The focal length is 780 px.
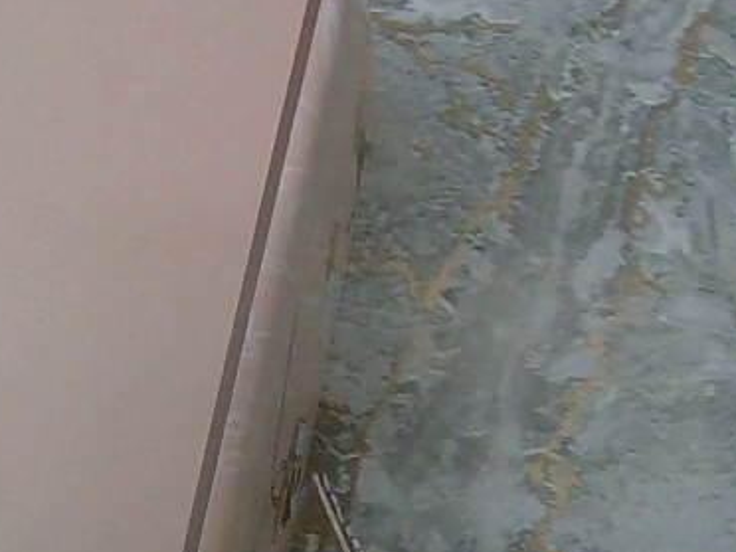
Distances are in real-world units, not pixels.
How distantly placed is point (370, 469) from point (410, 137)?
0.07 m

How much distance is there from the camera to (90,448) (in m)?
0.09

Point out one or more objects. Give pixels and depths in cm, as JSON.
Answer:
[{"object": "key", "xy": [343, 535], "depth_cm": 15.9}]

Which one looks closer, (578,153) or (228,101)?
(228,101)

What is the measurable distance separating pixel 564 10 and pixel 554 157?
3.5cm

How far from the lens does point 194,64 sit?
98 millimetres

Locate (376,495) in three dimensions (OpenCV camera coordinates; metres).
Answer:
(0.002, 0.046, 0.161)

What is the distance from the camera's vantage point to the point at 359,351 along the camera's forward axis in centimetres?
16.6

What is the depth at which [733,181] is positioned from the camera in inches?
6.70

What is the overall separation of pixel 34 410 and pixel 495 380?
0.331 ft

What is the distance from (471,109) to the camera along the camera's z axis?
0.18 m

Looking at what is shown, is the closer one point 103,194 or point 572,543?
point 103,194

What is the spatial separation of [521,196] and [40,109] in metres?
0.10

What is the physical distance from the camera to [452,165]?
0.17 meters

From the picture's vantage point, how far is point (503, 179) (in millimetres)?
172

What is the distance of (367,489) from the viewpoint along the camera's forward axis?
16.1 cm

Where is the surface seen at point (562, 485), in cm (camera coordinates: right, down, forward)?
(4.1, 4.4, 16.0)
